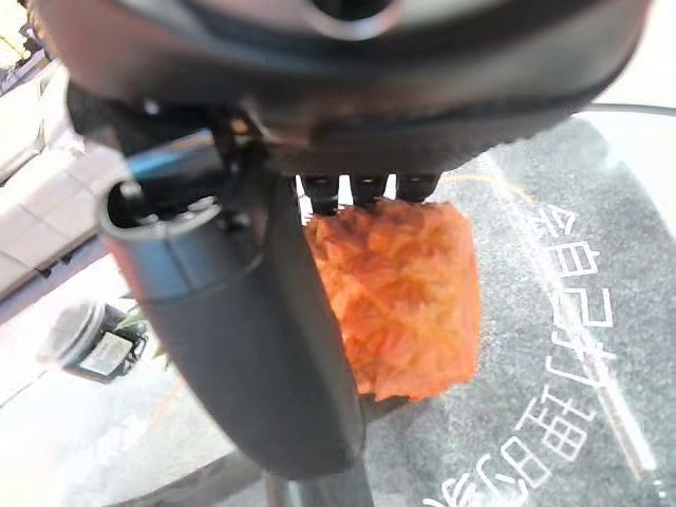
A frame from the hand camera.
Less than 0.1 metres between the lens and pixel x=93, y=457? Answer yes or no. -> no
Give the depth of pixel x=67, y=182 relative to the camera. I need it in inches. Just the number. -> 45.6
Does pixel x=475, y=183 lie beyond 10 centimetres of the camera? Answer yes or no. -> yes
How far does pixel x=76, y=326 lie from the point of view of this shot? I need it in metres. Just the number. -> 0.235
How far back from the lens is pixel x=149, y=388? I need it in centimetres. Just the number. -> 26.1
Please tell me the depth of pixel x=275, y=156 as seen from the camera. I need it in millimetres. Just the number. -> 59
